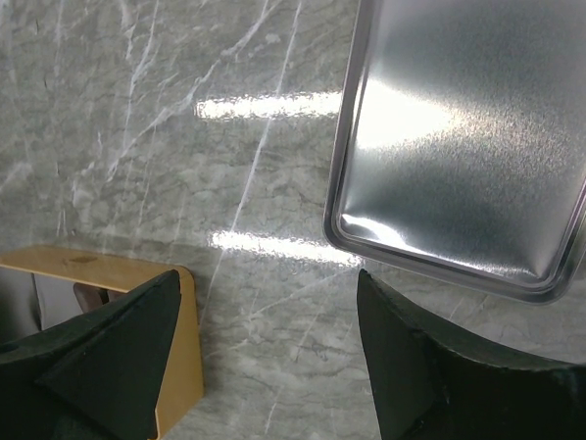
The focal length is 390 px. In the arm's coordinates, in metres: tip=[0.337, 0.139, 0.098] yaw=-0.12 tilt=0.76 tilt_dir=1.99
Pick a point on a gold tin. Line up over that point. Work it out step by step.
Gold tin: pixel (87, 275)
Where the gripper would land: (332, 236)
Offset right in the picture ≈ -0.163 m
Offset up in the picture ≈ -0.038 m
Picture right, in the arm's axes = (cos(yaw), sin(yaw)) = (cos(-0.12), sin(-0.12)) = (0.993, -0.120)
Picture up, in the arm's axes = (-sin(yaw), cos(yaw)) = (0.120, 0.993)
Move = offset right × picture right + offset up × picture up = -0.163 × (0.993, -0.120) + (-0.038) × (0.120, 0.993) = (-0.166, -0.018) m
New position = tip + move = (0.337, 0.139) + (-0.166, -0.018) = (0.171, 0.121) m
Length of the move = √((-0.166)² + (-0.018)²) = 0.167 m
Already lined up (within 0.02 m)? 0.167 ≥ 0.02, so no
